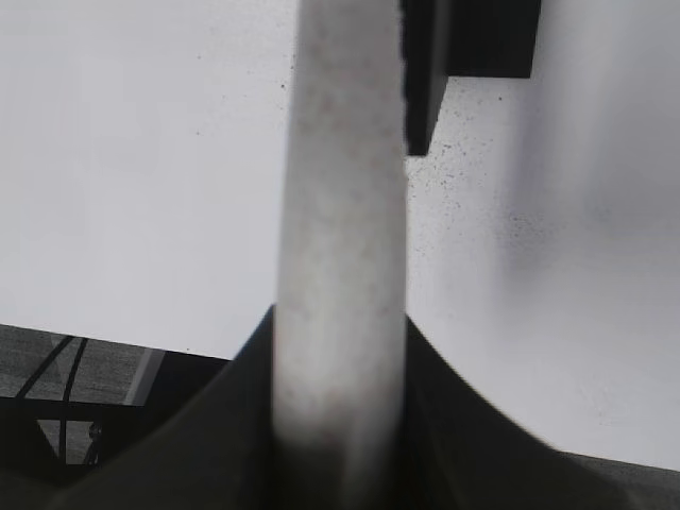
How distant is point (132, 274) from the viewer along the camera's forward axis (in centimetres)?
28.1

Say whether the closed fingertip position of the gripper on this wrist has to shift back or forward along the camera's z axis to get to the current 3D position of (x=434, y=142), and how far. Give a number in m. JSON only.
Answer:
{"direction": "forward", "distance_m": 0.094}

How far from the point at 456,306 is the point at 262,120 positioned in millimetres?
123

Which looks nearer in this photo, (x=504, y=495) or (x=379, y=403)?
(x=504, y=495)

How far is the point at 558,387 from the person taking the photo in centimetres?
25.3

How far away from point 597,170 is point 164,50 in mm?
185

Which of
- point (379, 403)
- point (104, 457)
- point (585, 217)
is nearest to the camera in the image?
point (379, 403)

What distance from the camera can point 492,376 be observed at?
10.17 inches

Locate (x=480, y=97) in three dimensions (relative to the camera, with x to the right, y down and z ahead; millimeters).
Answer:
(54, -54, 203)

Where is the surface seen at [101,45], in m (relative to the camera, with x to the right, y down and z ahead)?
(-0.105, -0.083, 0.229)

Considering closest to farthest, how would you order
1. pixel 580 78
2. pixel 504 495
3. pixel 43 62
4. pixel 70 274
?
1. pixel 504 495
2. pixel 580 78
3. pixel 43 62
4. pixel 70 274

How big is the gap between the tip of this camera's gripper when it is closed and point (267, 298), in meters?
0.152

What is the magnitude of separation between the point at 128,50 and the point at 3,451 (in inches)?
16.90

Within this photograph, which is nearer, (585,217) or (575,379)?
(585,217)

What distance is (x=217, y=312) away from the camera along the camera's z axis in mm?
280

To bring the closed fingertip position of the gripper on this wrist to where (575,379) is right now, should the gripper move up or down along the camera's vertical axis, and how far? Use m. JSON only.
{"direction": "down", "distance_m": 0.043}

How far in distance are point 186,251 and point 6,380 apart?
59.46 inches

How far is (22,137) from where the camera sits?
0.259 m

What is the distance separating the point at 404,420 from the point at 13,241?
285mm

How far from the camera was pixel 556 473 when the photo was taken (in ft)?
0.198

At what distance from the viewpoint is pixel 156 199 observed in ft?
0.844

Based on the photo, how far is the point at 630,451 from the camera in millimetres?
259

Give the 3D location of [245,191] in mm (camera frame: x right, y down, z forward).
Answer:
(-45, -21, 244)

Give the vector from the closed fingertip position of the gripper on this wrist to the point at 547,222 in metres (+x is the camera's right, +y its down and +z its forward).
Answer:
(0.087, -0.031, 0.098)

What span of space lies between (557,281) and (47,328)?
285 millimetres

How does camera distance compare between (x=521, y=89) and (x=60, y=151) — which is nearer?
(x=521, y=89)

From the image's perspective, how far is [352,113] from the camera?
0.075 metres
